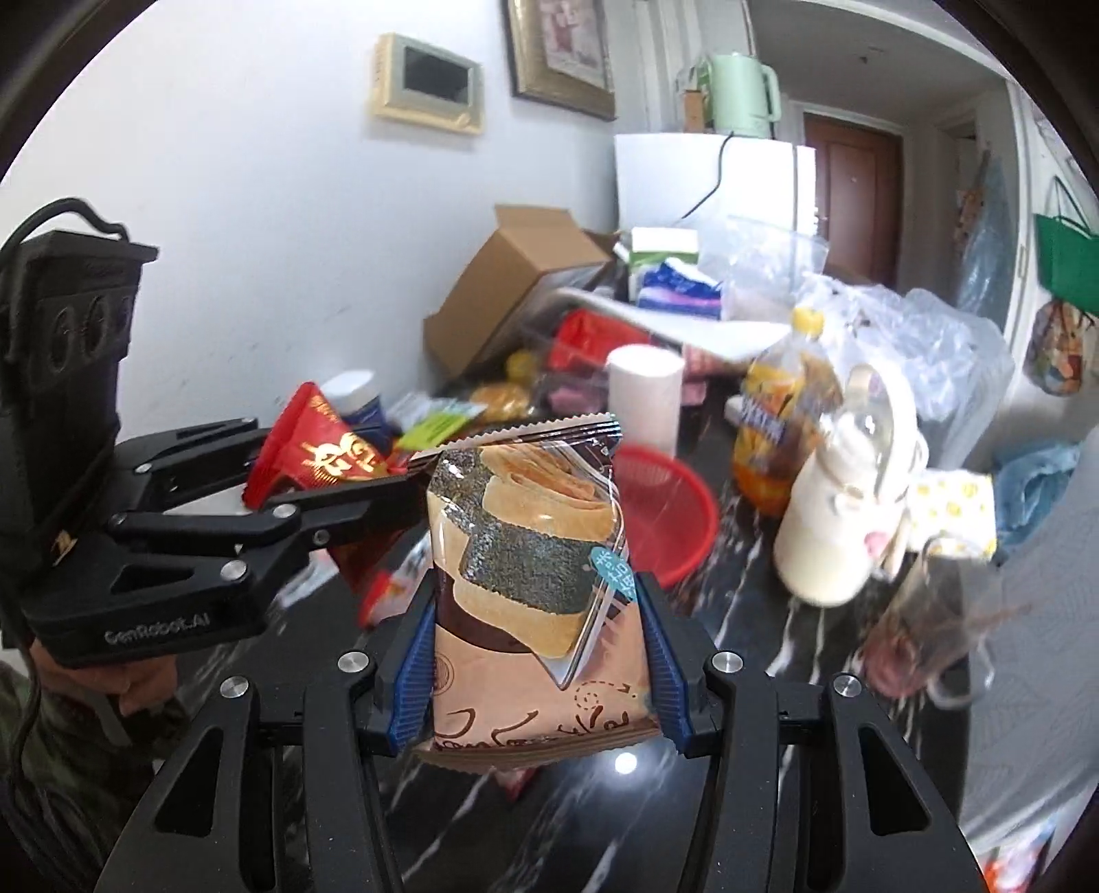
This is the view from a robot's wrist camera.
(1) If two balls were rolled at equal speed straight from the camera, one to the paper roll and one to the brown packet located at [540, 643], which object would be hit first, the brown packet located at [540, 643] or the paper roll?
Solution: The brown packet
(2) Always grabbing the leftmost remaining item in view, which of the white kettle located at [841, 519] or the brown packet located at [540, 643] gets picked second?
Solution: The white kettle
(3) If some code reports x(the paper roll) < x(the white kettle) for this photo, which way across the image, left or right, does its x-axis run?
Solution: Right
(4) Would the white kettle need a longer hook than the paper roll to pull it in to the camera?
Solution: No
